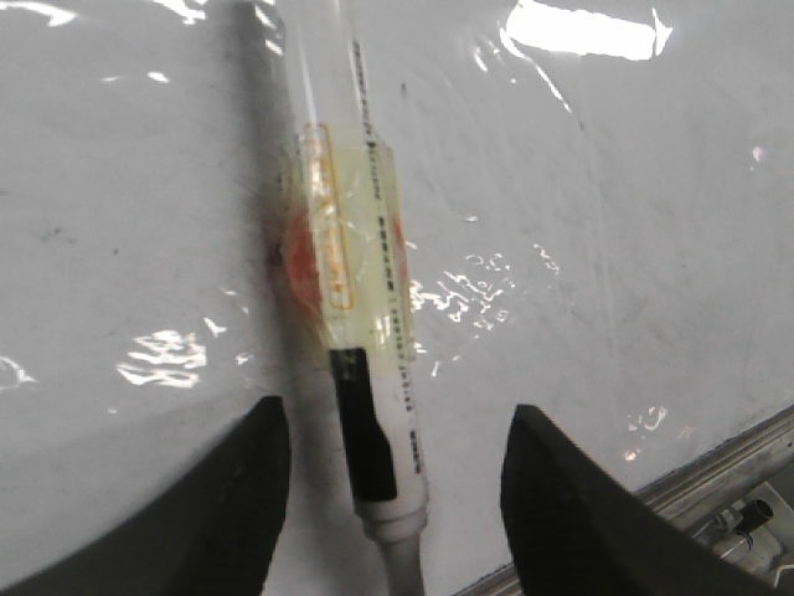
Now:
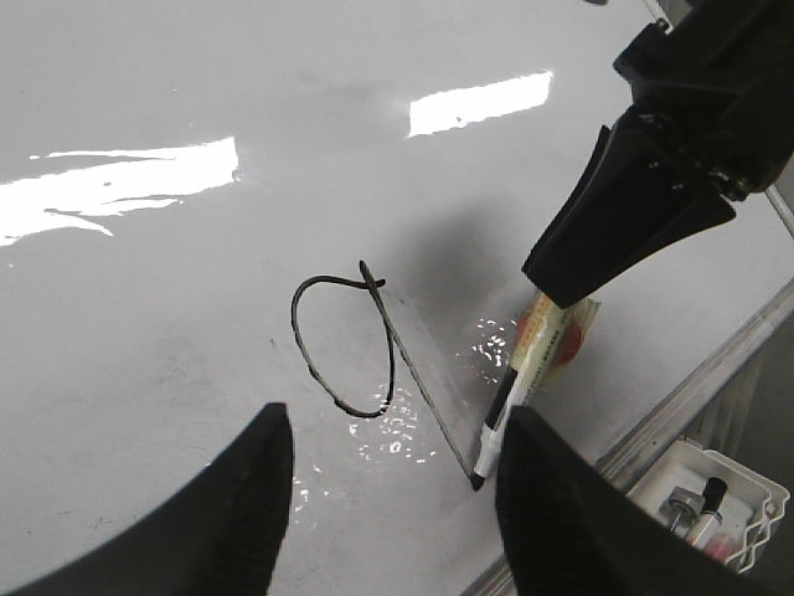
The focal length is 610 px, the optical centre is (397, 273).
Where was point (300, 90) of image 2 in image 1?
out of view
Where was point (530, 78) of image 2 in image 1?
out of view
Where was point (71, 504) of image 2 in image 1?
[10, 179]
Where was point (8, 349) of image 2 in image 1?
out of view
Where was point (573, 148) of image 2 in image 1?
out of view
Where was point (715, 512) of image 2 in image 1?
[747, 535]
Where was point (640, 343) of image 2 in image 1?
out of view
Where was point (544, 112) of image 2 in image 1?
out of view
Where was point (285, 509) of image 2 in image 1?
on the gripper
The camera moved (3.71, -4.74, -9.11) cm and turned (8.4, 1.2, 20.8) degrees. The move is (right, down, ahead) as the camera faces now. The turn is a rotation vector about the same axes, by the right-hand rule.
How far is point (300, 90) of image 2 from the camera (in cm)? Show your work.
In image 1: out of view, so can't triangulate
Depth by eye ~ 29.2 cm
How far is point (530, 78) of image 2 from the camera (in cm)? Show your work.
In image 1: out of view, so can't triangulate
Depth by eye ~ 40.8 cm
